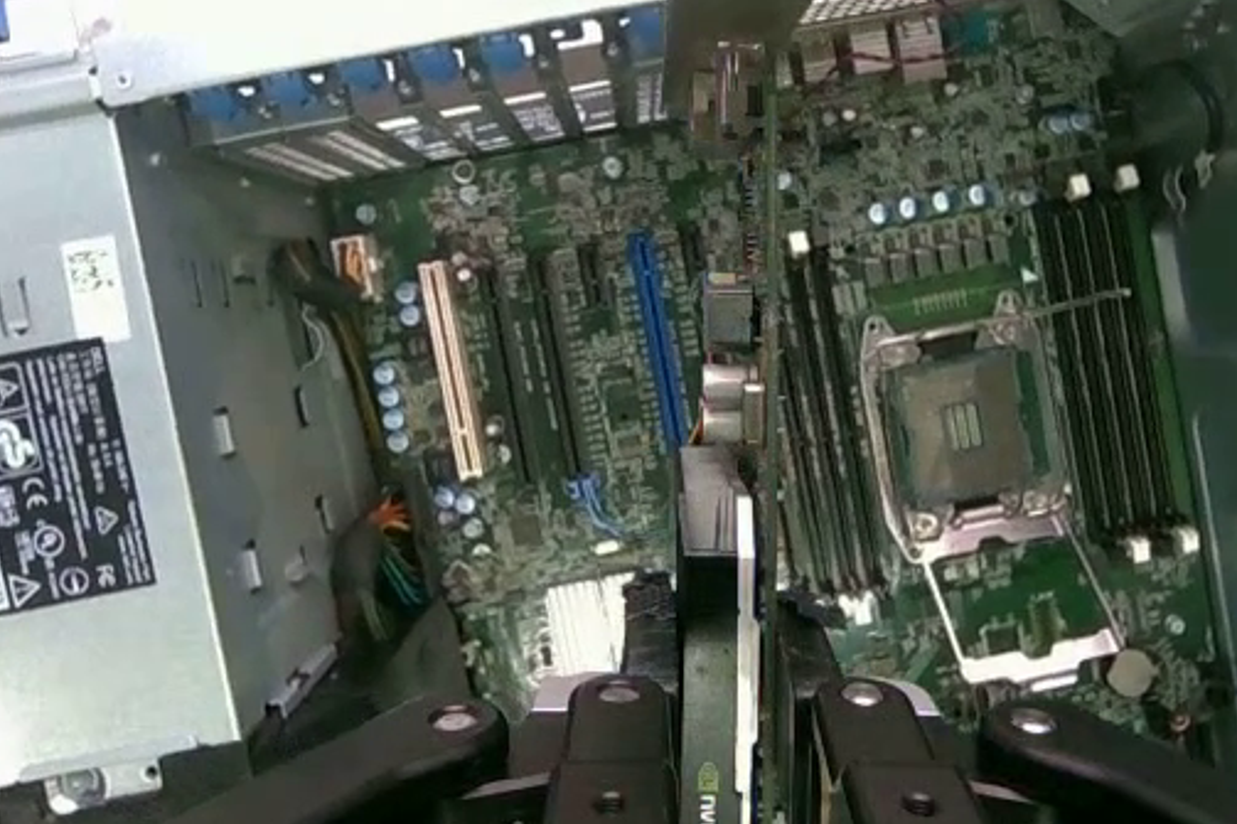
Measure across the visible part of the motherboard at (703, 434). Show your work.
Physical span ≈ 31.3 cm
Edges: (407, 484), (1166, 357)
Span in the image = sqrt((1166 - 407)^2 + (484 - 357)^2) = 770 px
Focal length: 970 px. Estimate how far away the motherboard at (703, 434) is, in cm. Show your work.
Distance = focal length * physical span / span in the image = 970 * 31.3 / 770 = 39.4 cm
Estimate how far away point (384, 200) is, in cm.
38.8
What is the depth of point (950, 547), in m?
0.389
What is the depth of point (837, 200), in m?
0.391
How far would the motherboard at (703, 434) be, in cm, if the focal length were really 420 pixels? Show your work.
Distance = focal length * physical span / span in the image = 420 * 31.3 / 770 = 17.1 cm
